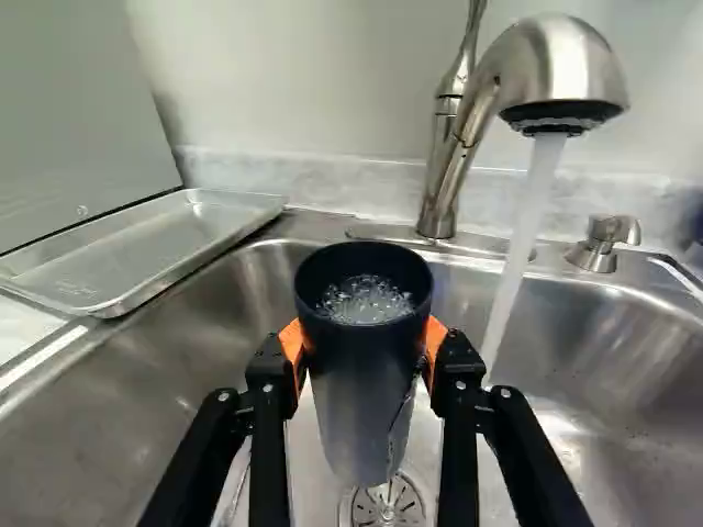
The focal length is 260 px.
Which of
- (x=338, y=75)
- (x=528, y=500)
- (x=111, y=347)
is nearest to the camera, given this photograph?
(x=528, y=500)

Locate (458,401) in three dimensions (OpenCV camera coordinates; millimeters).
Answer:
(43, 57, 116)

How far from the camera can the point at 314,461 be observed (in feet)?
1.089

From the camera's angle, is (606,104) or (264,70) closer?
(606,104)

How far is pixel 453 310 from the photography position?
14.26 inches

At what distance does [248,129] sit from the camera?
47.7 cm

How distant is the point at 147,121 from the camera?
0.427 meters

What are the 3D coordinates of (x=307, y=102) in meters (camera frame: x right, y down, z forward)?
(-0.089, -0.280, 0.428)

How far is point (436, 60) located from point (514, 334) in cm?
38.6

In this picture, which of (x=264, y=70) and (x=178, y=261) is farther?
(x=264, y=70)

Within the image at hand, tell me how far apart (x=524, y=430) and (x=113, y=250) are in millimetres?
496

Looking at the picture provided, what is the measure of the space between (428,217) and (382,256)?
0.219 metres

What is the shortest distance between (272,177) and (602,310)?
1.734 ft

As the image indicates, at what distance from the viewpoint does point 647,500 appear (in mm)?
255

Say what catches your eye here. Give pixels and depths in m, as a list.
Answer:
- stainless-steel sink [626, 384]: 0.301 m
- round slotted drain [386, 507]: 0.300 m
- curved brushed-metal faucet [556, 67]: 0.108 m

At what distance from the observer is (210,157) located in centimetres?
50.2

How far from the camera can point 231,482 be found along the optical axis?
31.2cm

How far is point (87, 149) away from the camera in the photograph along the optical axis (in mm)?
362
